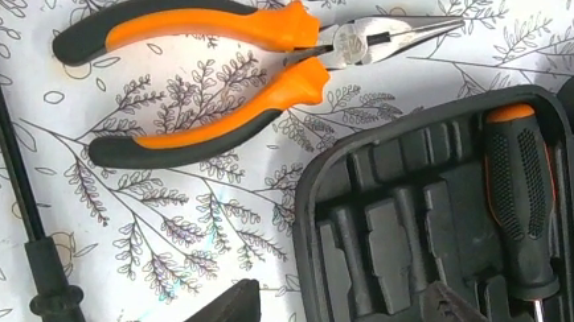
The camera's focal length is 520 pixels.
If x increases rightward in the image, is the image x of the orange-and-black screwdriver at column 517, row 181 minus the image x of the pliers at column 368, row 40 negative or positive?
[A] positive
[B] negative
[A]
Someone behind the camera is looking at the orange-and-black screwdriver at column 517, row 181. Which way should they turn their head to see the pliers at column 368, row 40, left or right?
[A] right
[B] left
[B]
